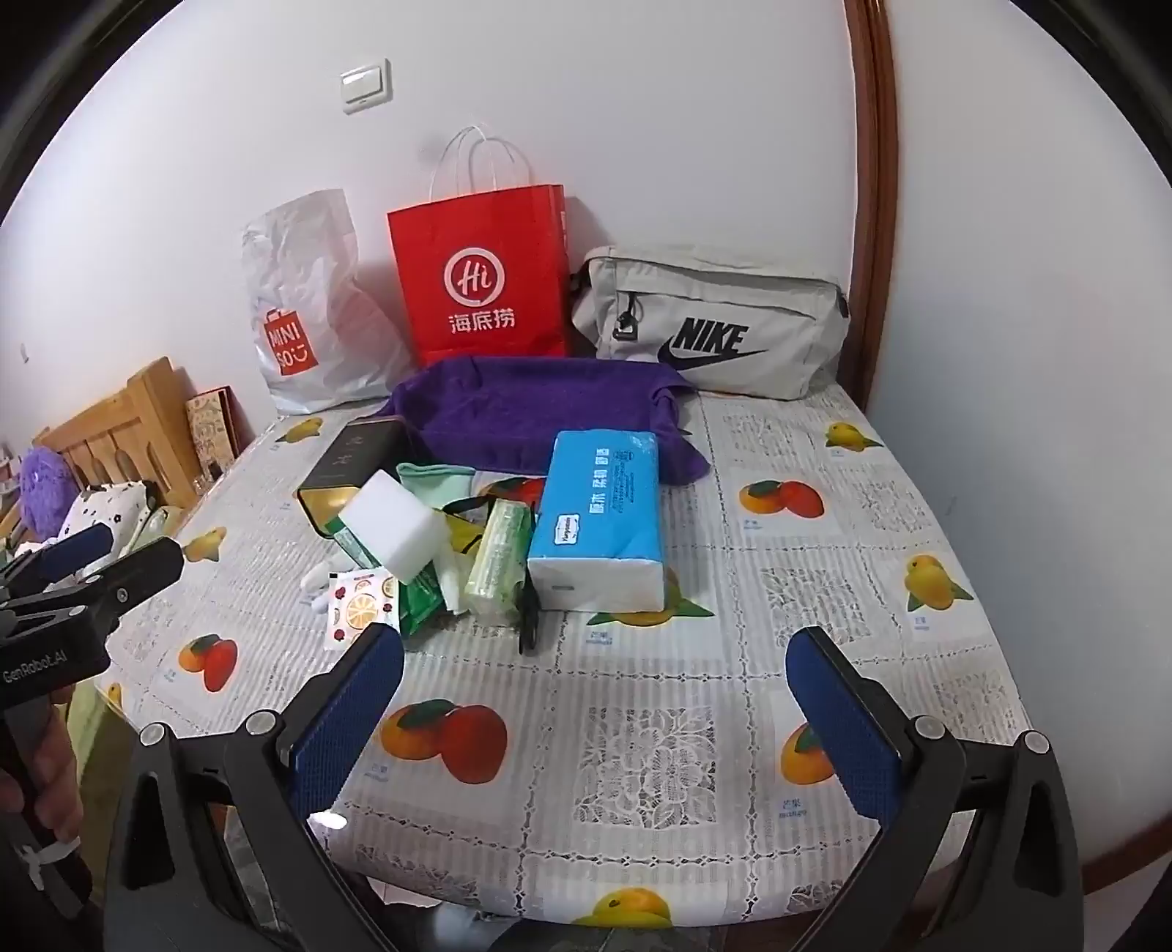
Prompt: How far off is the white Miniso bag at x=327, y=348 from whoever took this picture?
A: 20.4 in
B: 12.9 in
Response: A

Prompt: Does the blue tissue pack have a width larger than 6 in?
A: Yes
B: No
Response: B

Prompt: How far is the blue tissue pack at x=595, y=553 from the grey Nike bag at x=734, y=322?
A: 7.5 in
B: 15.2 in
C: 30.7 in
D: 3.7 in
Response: B

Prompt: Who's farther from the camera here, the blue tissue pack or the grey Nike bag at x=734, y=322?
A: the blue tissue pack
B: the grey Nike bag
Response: B

